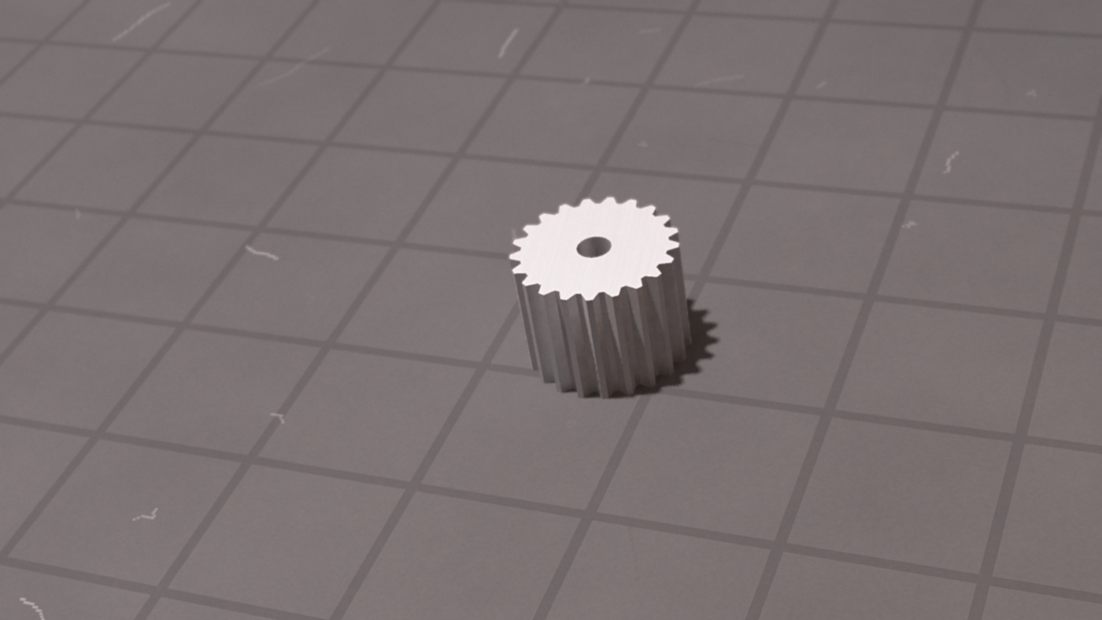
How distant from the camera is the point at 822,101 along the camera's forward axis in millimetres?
372

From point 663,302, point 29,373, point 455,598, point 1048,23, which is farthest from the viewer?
point 1048,23

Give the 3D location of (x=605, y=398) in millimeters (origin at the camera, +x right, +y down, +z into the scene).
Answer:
(9, 15, 309)

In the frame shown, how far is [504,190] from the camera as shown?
0.363m

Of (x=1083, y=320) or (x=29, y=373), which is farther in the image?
(x=29, y=373)

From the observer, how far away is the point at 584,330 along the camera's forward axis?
303mm

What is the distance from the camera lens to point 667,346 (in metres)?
0.308

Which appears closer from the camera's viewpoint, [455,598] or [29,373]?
[455,598]

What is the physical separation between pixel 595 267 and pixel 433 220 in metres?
0.064

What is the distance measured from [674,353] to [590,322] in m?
0.021

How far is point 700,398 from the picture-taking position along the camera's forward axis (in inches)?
12.05

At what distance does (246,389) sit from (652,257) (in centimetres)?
7.8

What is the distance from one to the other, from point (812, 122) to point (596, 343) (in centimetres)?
9.0

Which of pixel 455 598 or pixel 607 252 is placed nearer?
pixel 455 598

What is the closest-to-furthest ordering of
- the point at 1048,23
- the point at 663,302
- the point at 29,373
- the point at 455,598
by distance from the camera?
the point at 455,598 < the point at 663,302 < the point at 29,373 < the point at 1048,23

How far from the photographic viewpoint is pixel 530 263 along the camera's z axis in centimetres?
30.7

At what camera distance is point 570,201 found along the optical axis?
0.357 metres

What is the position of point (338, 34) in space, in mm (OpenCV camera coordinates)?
(-49, -64, 424)

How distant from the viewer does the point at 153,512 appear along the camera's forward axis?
303mm

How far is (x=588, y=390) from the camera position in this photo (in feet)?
1.019

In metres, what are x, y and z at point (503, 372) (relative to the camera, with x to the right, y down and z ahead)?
(-0.008, 0.011, 0.319)

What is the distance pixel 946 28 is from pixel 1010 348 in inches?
4.17

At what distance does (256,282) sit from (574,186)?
0.212 feet
